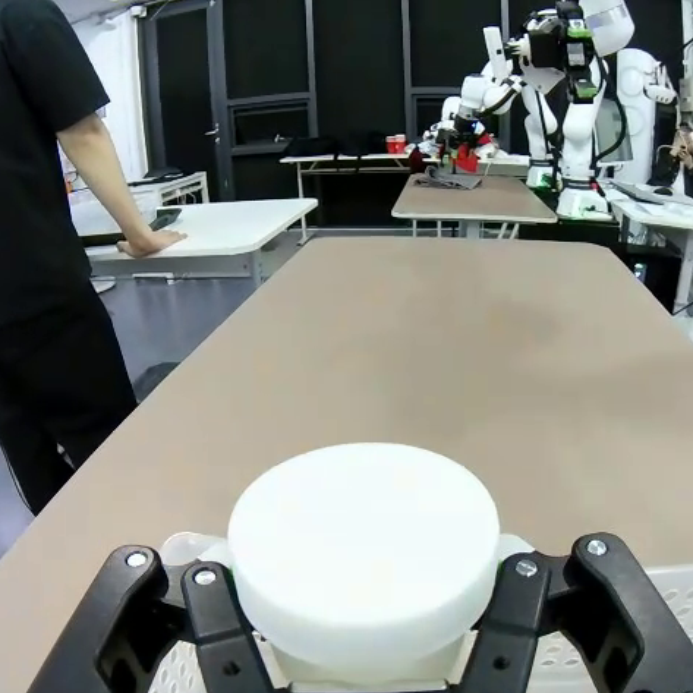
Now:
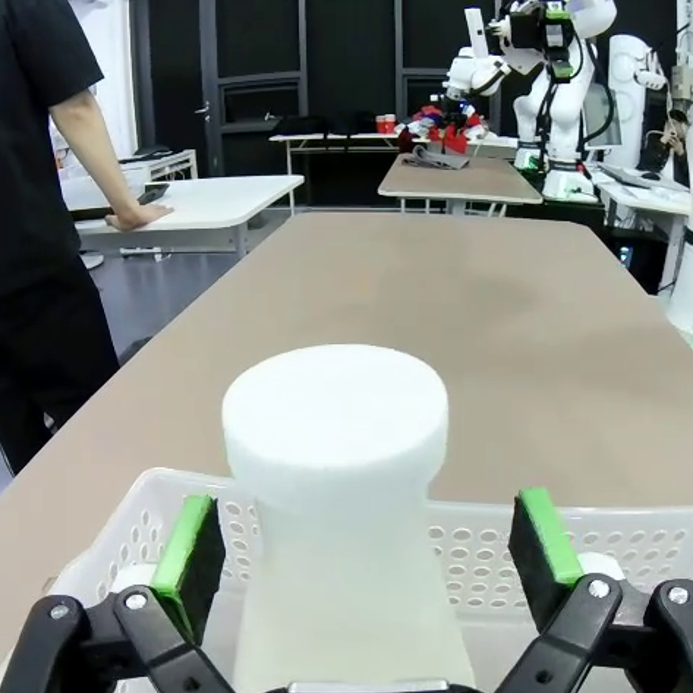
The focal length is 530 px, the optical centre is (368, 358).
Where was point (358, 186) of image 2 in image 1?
[369, 207]
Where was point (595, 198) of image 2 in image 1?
[609, 216]
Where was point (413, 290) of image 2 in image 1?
[437, 320]
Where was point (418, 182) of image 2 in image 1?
[430, 203]
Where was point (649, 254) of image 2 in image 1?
[662, 269]
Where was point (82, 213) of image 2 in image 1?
[93, 238]
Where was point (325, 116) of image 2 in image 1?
[336, 137]
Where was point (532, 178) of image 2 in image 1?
[545, 196]
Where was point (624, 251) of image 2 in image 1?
[638, 267]
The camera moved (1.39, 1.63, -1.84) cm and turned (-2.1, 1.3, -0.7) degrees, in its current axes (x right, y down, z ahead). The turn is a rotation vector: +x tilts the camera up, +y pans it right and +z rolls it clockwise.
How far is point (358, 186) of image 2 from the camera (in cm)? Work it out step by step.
Match in image 1: (369, 207)
Lens distortion: small
Corrected for the turn = (369, 207) rotated by (2.1, -1.3, 0.7) degrees = (359, 186)
Parallax in x = 359 - 358 = 1 px, too small to triangulate
Estimated depth ~ 493.9 cm
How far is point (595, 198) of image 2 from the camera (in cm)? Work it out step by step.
Match in image 1: (609, 216)
Lens distortion: too large to triangulate
Estimated depth ~ 183.0 cm
